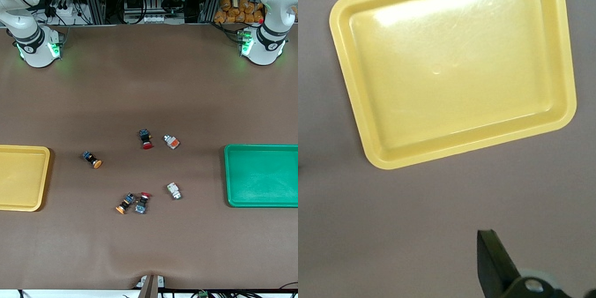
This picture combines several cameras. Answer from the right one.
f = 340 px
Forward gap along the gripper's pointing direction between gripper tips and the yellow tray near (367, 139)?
35.6 cm
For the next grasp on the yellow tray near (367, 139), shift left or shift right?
left
